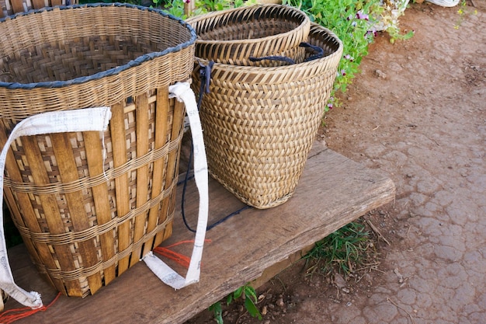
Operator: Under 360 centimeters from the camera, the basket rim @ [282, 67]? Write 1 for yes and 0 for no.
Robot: 1
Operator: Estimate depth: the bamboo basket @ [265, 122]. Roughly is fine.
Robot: Depth: 158 centimeters.
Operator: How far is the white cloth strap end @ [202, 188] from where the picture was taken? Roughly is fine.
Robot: I'd estimate 138 centimeters.
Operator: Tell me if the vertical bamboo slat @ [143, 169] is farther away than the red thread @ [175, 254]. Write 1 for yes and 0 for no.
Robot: 0
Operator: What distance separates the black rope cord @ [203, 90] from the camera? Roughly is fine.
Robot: Depth: 151 centimeters.
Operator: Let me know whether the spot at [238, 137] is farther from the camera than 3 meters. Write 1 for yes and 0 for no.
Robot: 0
